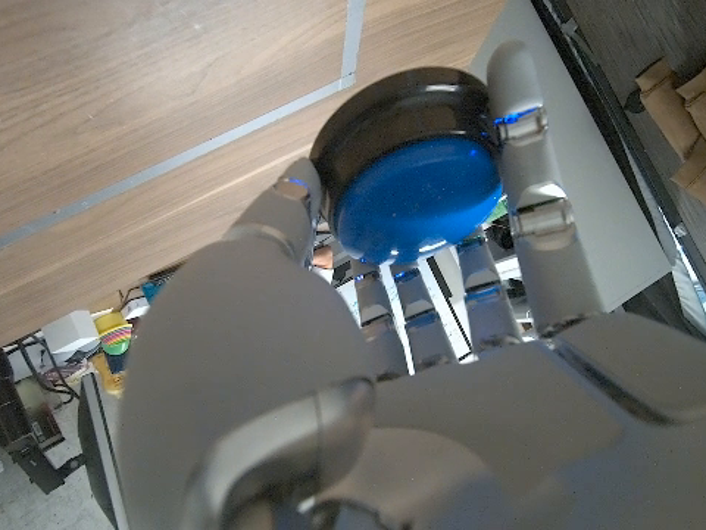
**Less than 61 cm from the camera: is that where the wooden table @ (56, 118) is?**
yes

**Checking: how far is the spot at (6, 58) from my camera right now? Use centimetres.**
20.1

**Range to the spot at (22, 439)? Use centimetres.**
61.7

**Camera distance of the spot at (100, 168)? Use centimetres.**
31.7

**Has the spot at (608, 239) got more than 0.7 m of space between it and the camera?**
yes

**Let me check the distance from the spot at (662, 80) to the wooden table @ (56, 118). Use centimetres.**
180.6

